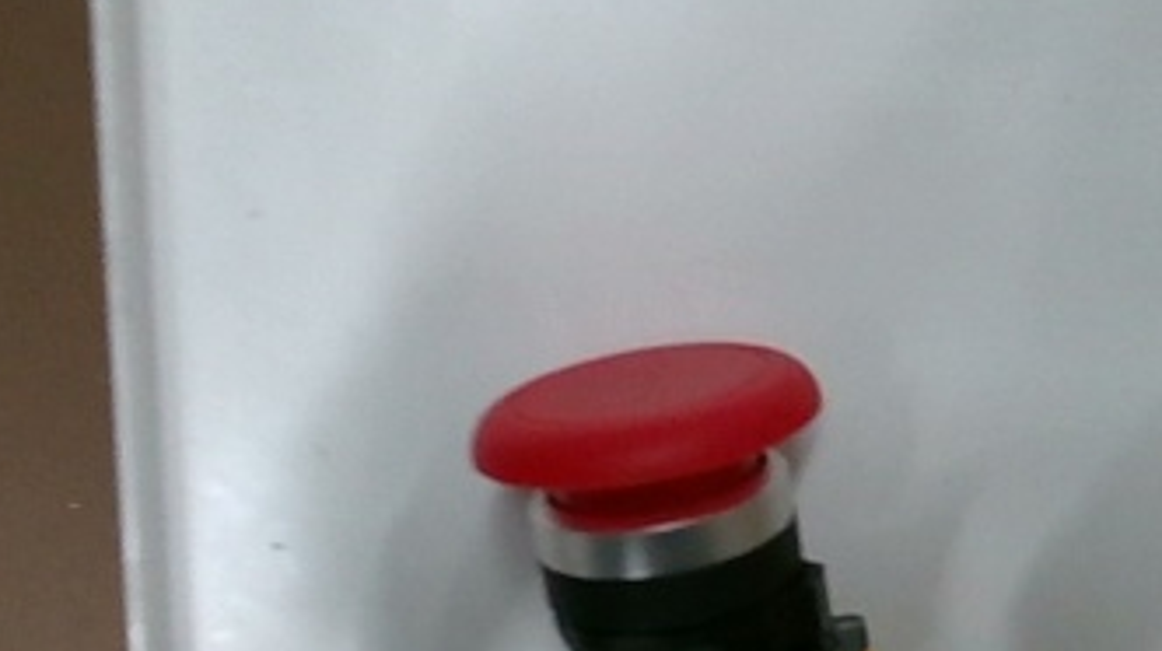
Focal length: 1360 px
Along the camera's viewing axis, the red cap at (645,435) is 0.212 m out.
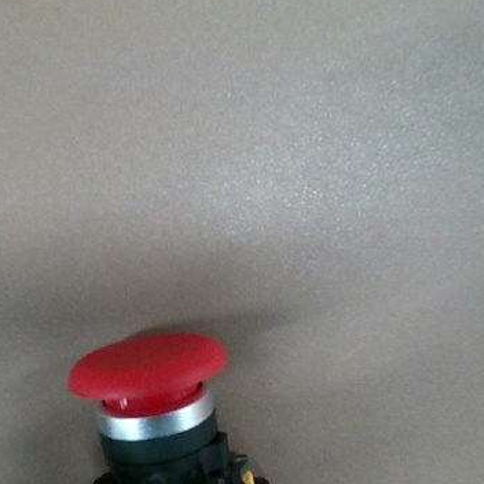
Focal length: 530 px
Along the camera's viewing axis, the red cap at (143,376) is 0.127 m out.
